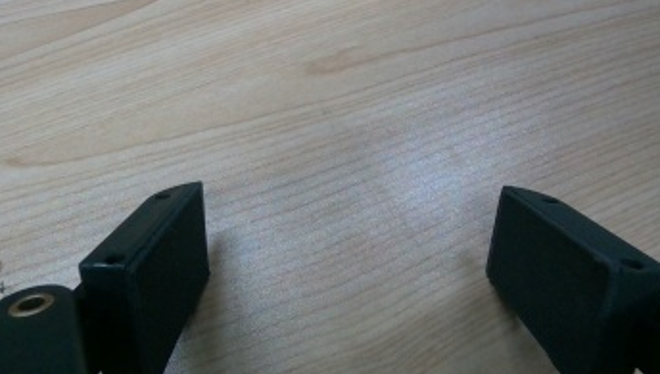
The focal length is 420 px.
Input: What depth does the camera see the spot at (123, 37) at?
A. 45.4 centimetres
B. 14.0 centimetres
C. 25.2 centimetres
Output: B
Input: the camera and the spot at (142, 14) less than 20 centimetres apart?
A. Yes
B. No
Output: A
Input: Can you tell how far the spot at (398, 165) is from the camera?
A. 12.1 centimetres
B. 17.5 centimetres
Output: A
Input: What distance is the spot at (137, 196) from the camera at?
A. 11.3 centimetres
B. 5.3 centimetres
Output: A
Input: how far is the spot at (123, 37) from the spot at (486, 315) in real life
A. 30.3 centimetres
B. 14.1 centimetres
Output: B
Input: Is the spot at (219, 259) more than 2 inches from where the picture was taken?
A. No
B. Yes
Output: B
